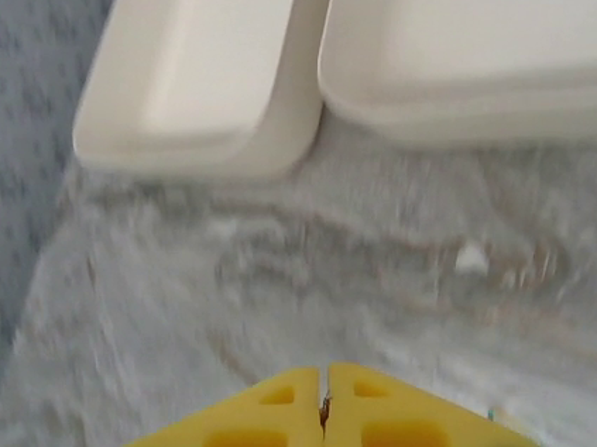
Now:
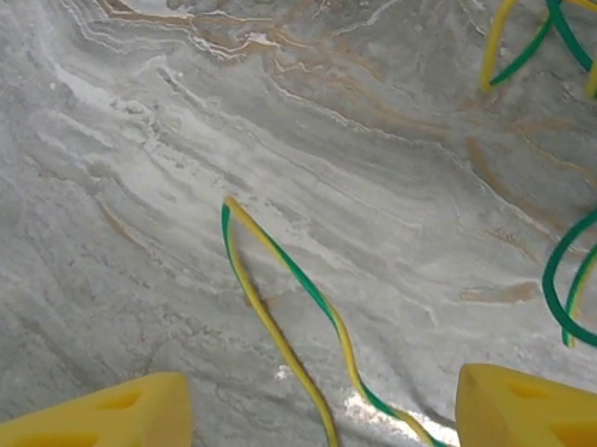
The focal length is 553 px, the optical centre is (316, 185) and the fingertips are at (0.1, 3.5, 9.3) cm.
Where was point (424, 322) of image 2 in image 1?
out of view
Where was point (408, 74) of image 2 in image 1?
[589, 326]
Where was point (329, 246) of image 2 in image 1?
[562, 440]
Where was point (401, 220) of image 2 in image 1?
out of view
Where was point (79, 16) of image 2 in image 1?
[387, 311]
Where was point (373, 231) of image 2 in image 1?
[590, 428]
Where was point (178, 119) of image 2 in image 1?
[451, 365]
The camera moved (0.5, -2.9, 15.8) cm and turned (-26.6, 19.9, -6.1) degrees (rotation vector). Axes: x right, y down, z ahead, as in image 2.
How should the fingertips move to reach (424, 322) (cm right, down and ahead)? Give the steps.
Match in image 1: out of view, so can't triangulate
Depth ≈ 18.0 cm
Right of the camera = (x − centre x) × depth ÷ focal length = (424 − 316) × 18.0 ÷ 553 = 3.5 cm
Down from the camera = (y − centre y) × depth ÷ focal length = (322 − 185) × 18.0 ÷ 553 = 4.5 cm
From the fingertips = (right, down, depth) − fingertips = (3.5, 4.5, 18.0) − (0.1, 3.5, 9.3) = (3.4, 1.0, 8.7) cm
Would the fingertips close on that exact spot? no
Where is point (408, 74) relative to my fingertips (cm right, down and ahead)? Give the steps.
Match in image 1: (589, 326)
Lens distortion: small
Without the rotation = (589, 326) rotated by (26.6, -19.9, 6.1) degrees = (372, 77)
Parallax in x = 372 − 408 = -36 px
Pixels from centre = 372 − 316 = 56 px
Depth = (focal length × move right − pixels from centre × move ahead) ÷ parallax = (553 × 0.5 − 56 × 15.8) ÷ (-36) = (276.5 − 884.8) ÷ (-36) = -608.3 ÷ (-36) = 16.9 cm
Right of the camera = (x − centre x) × depth ÷ focal length = (408 − 316) × 16.9 ÷ 553 = 2.8 cm
Down from the camera = (y − centre y) × depth ÷ focal length = (74 − 185) × 16.9 ÷ 553 = -3.4 cm
From the fingertips = (right, down, depth) − fingertips = (2.8, -3.4, 16.9) − (0.1, 3.5, 9.3) = (2.7, -6.9, 7.6) cm
Would the fingertips close on that exact spot? no
